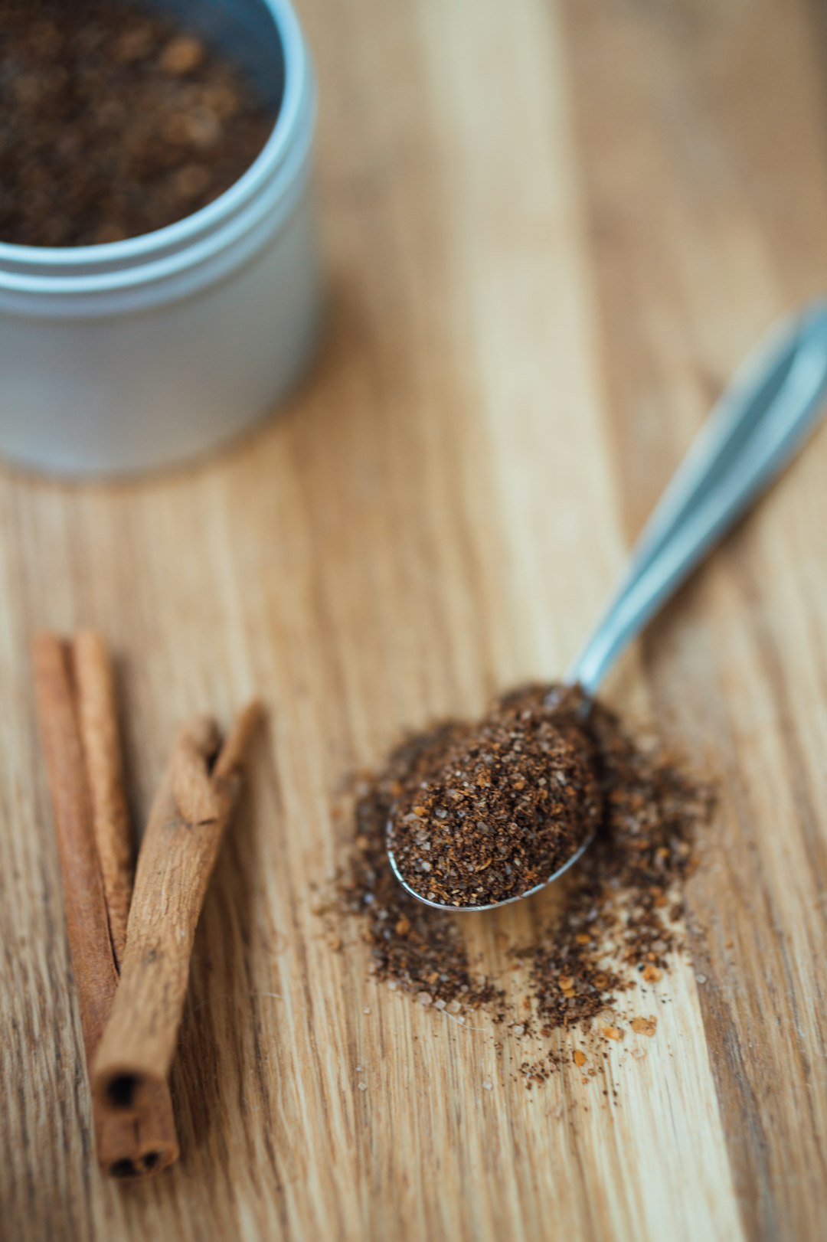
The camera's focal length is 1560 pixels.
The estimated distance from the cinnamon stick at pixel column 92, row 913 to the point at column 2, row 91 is 13.4 centimeters.
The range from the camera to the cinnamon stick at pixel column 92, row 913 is 22.2 centimeters.
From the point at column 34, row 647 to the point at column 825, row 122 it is 16.9 centimeters.
